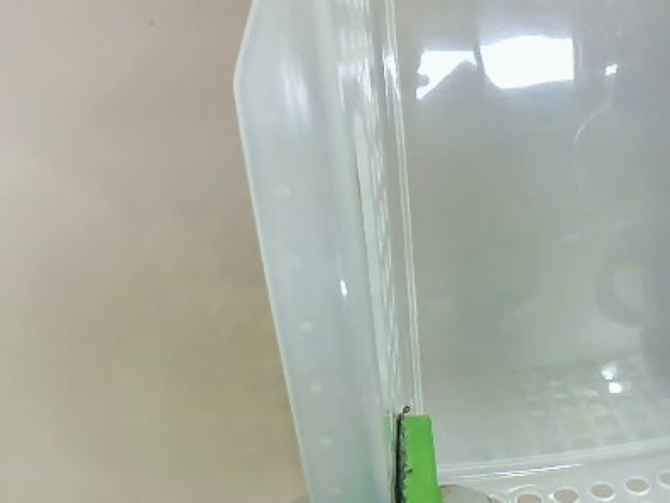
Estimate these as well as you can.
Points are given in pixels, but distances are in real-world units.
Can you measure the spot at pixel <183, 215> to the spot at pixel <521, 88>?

About 0.105 meters

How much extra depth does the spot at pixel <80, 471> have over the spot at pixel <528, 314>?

About 0.056 meters

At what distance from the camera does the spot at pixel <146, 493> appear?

About 0.231 meters

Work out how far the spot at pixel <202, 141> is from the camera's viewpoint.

About 0.174 meters

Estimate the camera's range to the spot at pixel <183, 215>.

About 0.183 meters

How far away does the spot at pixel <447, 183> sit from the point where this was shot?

About 0.164 meters

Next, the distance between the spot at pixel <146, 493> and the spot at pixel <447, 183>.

About 0.173 meters

